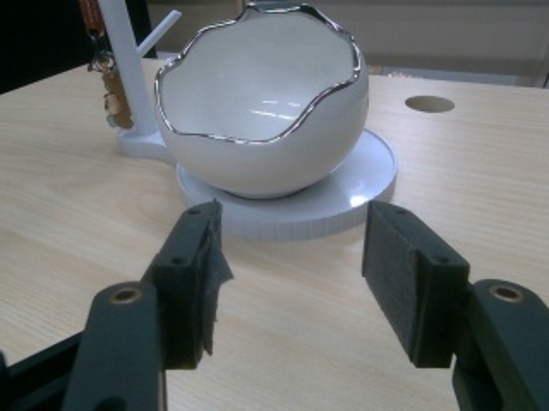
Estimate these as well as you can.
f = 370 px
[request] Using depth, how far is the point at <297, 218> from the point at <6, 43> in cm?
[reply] 84.3 cm
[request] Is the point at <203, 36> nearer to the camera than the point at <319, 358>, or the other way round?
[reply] the point at <319, 358>
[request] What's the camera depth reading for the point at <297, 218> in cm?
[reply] 22.8 cm
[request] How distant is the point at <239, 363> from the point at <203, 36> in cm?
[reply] 20.9 cm
